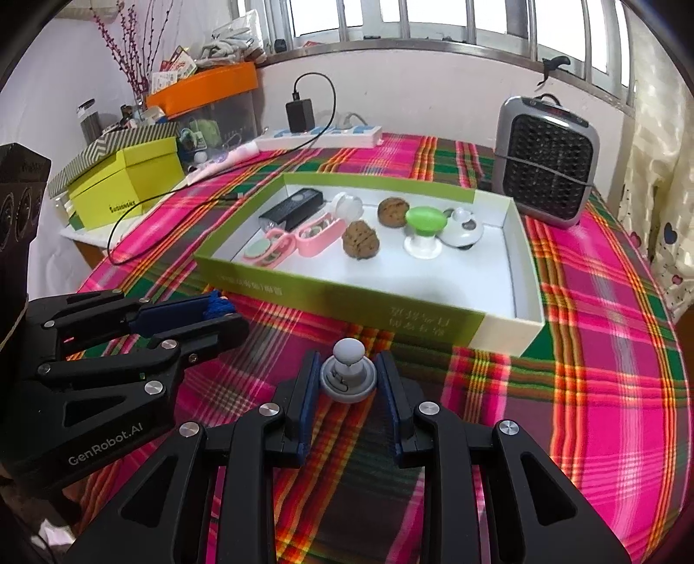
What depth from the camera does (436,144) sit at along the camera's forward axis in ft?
1.379

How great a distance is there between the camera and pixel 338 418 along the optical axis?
5.15 inches

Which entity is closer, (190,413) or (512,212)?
(190,413)

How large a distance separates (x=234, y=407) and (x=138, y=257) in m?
0.259

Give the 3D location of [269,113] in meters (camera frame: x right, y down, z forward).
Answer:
(-0.203, -0.472, 0.574)

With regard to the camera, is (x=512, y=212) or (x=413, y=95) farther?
(x=413, y=95)

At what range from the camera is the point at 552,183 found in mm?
195

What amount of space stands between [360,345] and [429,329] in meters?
0.061

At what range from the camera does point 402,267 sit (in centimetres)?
20.2

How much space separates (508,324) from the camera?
12.4 cm

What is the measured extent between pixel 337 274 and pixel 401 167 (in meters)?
0.229

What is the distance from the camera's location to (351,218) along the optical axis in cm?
24.2

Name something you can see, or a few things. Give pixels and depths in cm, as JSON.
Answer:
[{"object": "white round gadget", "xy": [464, 228], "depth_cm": 20.2}, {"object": "orange-lidded bin", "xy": [208, 87], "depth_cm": 37.6}, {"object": "yellow-green box", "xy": [126, 191], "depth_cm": 32.2}]

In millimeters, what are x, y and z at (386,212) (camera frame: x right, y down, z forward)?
(36, -68, 224)

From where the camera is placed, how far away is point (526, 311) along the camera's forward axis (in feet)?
0.465

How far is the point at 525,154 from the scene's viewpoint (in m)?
0.195

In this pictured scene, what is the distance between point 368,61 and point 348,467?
0.660 m

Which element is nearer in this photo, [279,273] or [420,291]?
[279,273]
